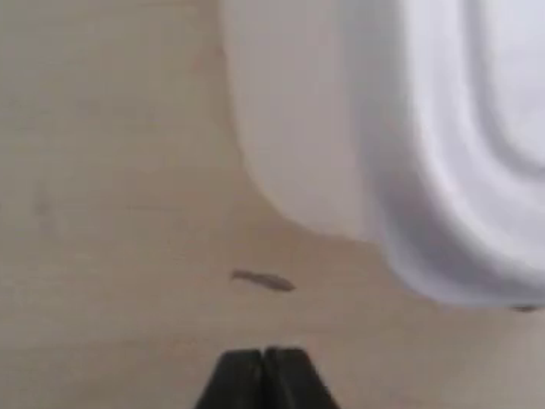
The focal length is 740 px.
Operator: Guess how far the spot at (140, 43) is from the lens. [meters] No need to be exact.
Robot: About 0.14 meters from the camera.
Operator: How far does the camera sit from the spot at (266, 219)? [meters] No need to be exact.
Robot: I'd estimate 0.15 meters.
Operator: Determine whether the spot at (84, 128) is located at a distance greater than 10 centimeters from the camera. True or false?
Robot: True.
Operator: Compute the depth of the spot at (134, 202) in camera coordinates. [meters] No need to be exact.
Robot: Estimated at 0.14 meters.
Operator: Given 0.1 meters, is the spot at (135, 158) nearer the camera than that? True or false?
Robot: False.
